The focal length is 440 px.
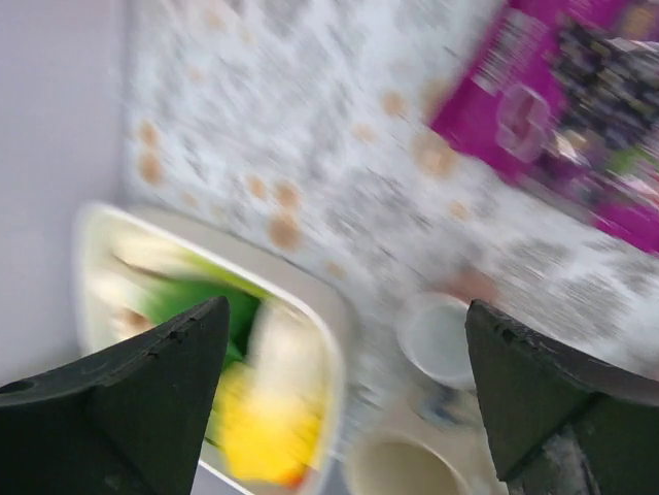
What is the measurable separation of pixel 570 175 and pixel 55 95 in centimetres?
48.5

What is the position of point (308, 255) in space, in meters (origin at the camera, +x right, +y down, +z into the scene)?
(-0.021, 0.008, 0.460)

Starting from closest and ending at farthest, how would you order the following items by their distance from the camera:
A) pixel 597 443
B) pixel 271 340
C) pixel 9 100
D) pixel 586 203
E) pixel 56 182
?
1. pixel 597 443
2. pixel 586 203
3. pixel 271 340
4. pixel 9 100
5. pixel 56 182

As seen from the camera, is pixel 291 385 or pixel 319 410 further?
pixel 319 410

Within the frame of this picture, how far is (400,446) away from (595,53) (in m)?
0.289

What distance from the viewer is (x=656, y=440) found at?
5.4 cm

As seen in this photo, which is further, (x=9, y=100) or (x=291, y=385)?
(x=9, y=100)

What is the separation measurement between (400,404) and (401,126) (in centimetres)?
22.6

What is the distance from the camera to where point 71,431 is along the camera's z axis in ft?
0.226

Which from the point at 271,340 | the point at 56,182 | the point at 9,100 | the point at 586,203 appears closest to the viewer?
the point at 586,203

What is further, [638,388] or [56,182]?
[56,182]

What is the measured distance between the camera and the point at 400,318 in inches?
16.77

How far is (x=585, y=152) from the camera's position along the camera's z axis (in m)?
0.252

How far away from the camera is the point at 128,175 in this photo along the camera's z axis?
1.868ft

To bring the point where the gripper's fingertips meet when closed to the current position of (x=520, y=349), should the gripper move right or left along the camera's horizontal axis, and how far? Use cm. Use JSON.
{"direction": "right", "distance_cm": 3.9}

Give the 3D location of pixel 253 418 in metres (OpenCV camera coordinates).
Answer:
(-0.072, 0.163, 0.426)

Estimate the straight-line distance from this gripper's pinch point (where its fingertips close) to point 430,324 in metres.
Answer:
0.179

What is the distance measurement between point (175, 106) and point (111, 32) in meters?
0.100

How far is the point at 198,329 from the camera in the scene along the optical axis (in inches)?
4.83

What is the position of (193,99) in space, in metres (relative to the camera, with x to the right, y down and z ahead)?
(-0.146, -0.158, 0.482)

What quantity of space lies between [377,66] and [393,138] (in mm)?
61

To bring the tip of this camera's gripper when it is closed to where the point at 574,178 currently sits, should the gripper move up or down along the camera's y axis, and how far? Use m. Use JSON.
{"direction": "up", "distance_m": 0.062}

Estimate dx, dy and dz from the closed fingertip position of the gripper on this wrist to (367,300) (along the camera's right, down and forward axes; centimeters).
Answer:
(3.3, 3.2, 29.1)

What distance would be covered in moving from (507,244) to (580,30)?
0.170m

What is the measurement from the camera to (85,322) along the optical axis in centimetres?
56.8

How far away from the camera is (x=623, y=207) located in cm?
25.0

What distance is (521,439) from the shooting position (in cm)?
9.9
